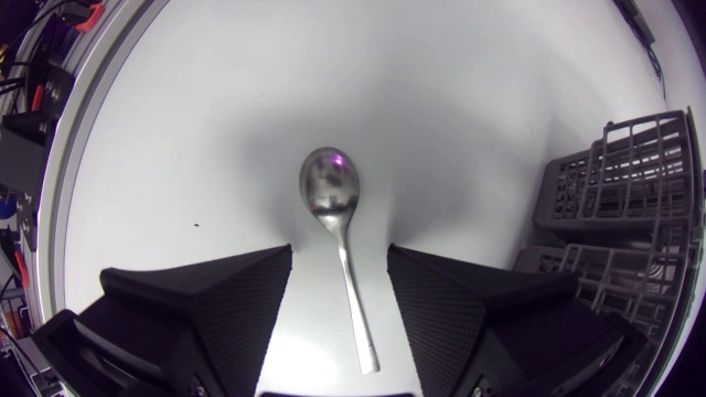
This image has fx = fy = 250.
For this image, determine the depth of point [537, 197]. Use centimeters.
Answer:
12.8 cm.
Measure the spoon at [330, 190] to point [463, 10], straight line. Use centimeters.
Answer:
17.0 cm.
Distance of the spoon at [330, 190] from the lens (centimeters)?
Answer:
11.8 cm.
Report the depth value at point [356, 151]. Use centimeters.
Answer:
12.9 cm.
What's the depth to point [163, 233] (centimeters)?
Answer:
12.3 cm.
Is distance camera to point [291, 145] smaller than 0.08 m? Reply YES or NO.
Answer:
NO.
